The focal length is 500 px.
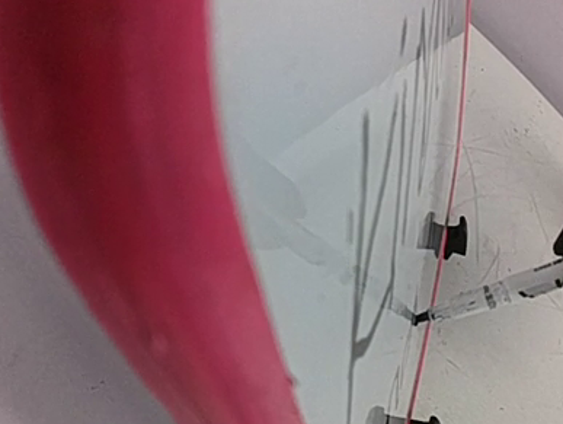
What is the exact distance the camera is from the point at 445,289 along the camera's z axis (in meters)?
0.354

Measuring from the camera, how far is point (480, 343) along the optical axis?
0.341 metres

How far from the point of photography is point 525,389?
332 millimetres

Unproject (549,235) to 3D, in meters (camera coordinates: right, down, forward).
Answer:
(0.272, 0.023, 0.454)

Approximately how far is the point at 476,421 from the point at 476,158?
0.269m

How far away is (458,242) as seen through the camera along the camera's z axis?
37.4cm

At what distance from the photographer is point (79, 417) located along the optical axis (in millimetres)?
216

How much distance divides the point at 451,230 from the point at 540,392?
0.151 meters

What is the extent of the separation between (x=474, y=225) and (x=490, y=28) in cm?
42.7

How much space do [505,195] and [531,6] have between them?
1.183ft

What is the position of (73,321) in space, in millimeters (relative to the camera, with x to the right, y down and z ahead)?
(-110, 56, 242)

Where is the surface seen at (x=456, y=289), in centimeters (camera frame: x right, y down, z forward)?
(13.3, 5.9, 35.8)

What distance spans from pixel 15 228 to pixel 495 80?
0.575 metres

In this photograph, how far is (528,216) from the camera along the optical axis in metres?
0.456

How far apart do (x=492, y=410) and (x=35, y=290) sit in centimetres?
30.6

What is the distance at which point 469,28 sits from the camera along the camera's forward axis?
66.4 centimetres

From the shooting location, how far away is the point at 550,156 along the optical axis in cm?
54.7

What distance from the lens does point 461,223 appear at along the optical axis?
0.380m
